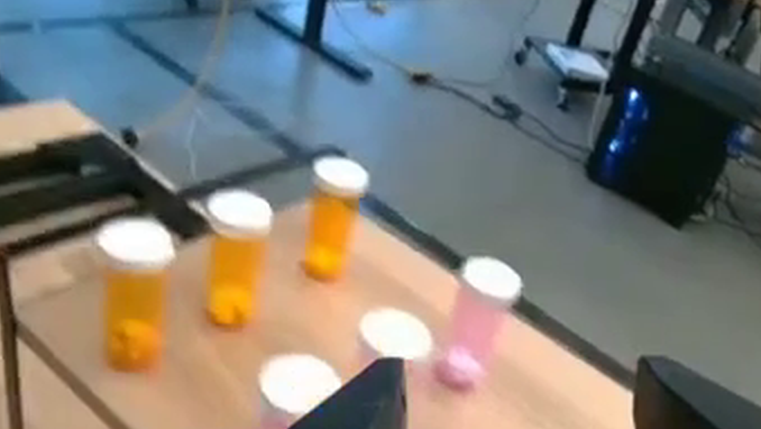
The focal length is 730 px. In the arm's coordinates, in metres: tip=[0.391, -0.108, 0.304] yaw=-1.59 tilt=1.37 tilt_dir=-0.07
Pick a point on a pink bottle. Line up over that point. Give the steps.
Pink bottle: pixel (490, 284)
Where the gripper would land: below the picture
Error right in the picture ≈ 0.024 m
Error up in the picture ≈ 0.181 m
Picture right, in the arm's axes = (cos(yaw), sin(yaw)) = (cos(-1.59), sin(-1.59)) = (-0.019, -1.000)
Picture up, in the arm's axes = (-sin(yaw), cos(yaw)) = (1.000, -0.019)
Move = error right × picture right + error up × picture up = 0.024 × (-0.019, -1.000) + 0.181 × (1.000, -0.019) = (0.181, -0.027) m
Target = tip + move = (0.391, -0.108) + (0.181, -0.027) = (0.572, -0.135) m
Distance to move = √(0.181² + (-0.027)²) = 0.183 m
Lined up before the move (within 0.02 m)? 0.183 ≥ 0.02, so no
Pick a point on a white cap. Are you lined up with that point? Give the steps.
White cap: pixel (131, 239)
Where the gripper would land: below the picture
Error right in the picture ≈ -0.120 m
Error up in the picture ≈ 0.156 m
Picture right, in the arm's axes = (cos(yaw), sin(yaw)) = (cos(-1.59), sin(-1.59)) = (-0.019, -1.000)
Picture up, in the arm's axes = (-sin(yaw), cos(yaw)) = (1.000, -0.019)
Move = error right × picture right + error up × picture up = -0.120 × (-0.019, -1.000) + 0.156 × (1.000, -0.019) = (0.158, 0.117) m
Target = tip + move = (0.391, -0.108) + (0.158, 0.117) = (0.549, 0.009) m
Distance to move = √(0.158² + 0.117²) = 0.197 m
Lined up (within 0.02 m)? 0.197 ≥ 0.02, so no
